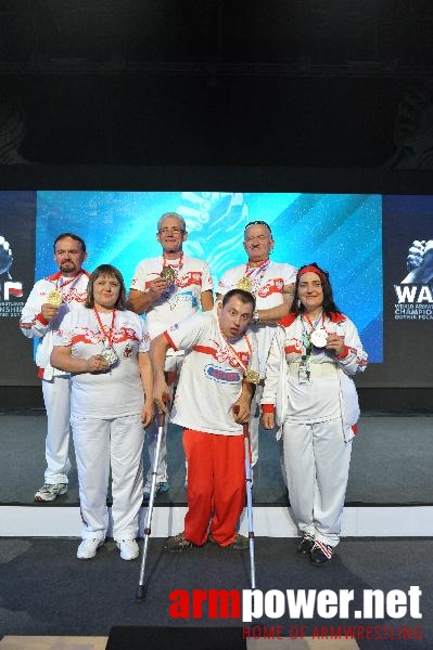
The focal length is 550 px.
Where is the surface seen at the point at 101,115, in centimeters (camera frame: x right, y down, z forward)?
(-141, -258, 670)

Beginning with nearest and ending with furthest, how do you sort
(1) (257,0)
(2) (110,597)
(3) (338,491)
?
(2) (110,597) → (3) (338,491) → (1) (257,0)

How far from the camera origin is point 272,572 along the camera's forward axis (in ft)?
9.29

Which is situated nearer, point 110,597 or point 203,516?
point 110,597

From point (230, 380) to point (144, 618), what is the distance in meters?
1.22

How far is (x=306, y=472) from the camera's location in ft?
9.93

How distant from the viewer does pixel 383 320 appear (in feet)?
23.0

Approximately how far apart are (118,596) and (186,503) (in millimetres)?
871

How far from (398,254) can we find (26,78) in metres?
5.15

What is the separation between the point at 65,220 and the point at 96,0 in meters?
2.49

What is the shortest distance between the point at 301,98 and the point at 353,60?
2.41 ft

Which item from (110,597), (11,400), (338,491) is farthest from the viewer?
(11,400)

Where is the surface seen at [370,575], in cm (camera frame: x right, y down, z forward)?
(80, 130, 282)

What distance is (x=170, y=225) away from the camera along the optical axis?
348 cm

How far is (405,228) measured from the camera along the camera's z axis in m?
7.06

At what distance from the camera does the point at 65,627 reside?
228cm

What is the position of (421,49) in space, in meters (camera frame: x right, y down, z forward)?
(2.45, -3.30, 6.51)

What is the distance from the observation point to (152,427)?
349 cm

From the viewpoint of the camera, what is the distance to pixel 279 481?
13.2 feet

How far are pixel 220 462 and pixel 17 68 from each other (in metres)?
5.75

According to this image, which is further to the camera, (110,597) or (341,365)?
(341,365)

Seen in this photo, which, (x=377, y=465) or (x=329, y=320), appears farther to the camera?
(x=377, y=465)

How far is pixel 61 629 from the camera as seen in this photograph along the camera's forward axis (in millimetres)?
2268
